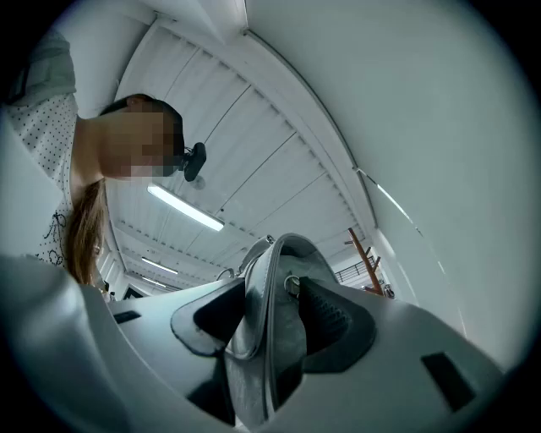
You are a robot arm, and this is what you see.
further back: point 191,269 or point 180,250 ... Point 191,269
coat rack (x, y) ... 365,262
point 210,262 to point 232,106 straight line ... 3.8 metres
